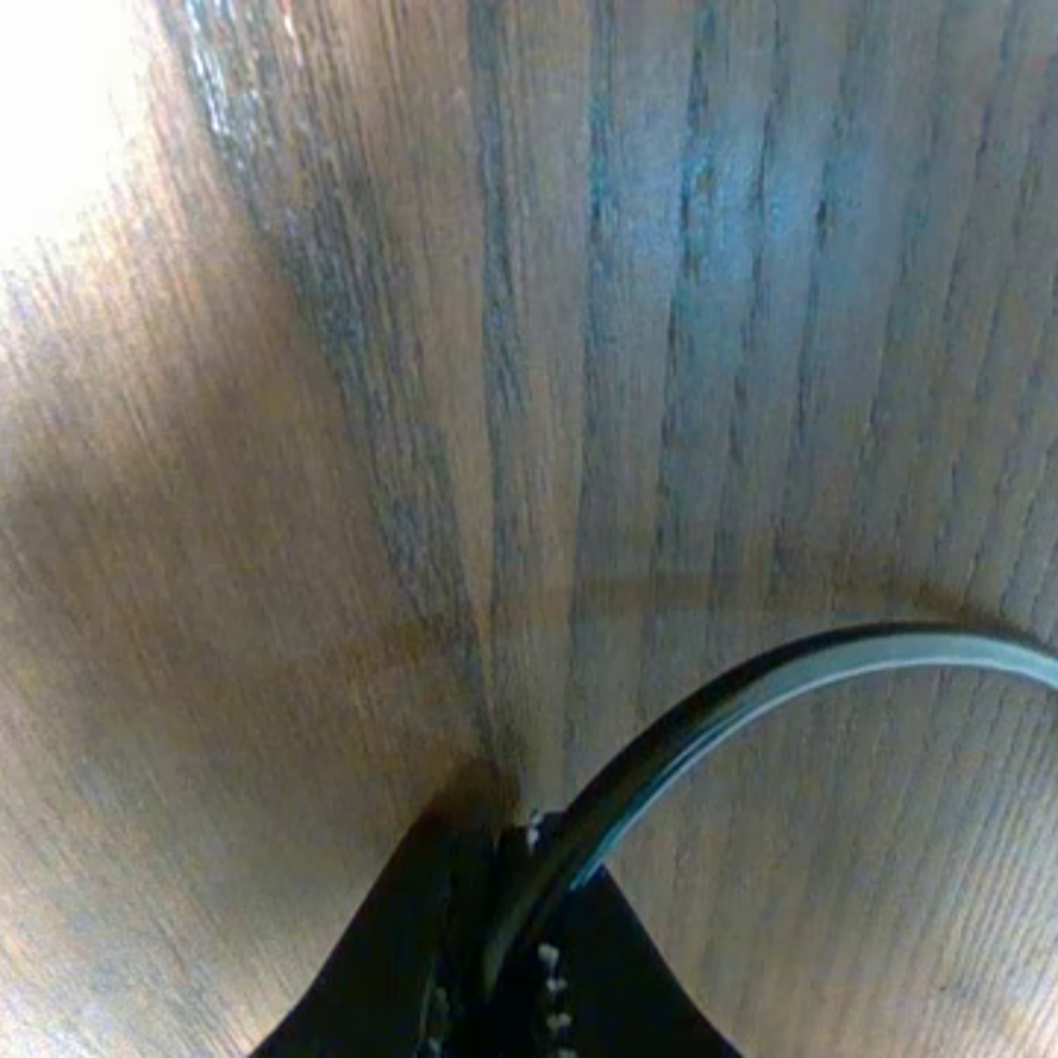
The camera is 0.06 m above the table.
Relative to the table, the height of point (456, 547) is 0.00 m.
